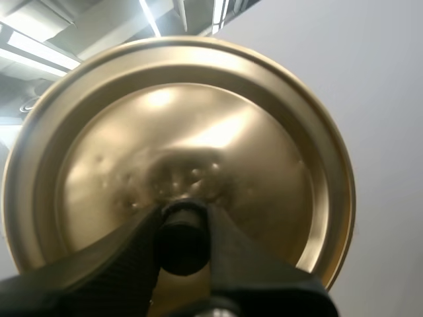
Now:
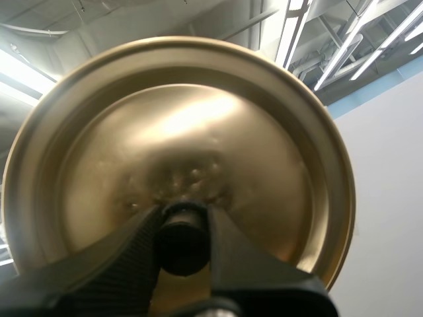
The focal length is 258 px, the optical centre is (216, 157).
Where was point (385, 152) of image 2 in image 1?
[346, 27]
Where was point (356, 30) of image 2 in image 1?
out of view
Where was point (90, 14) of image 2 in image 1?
out of view
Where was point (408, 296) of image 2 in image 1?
[359, 189]
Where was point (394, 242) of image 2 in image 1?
[350, 135]
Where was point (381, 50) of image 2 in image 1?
out of view
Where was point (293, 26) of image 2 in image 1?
out of view
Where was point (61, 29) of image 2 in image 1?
out of view
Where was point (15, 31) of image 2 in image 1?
out of view
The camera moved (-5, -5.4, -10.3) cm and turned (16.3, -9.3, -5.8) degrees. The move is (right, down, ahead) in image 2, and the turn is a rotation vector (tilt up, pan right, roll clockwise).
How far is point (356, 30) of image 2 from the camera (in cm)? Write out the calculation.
Same point in image 1: out of view, so can't triangulate
Depth: about 292.7 cm
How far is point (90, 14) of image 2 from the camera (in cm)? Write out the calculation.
Same point in image 1: out of view, so can't triangulate
Depth: about 151.5 cm
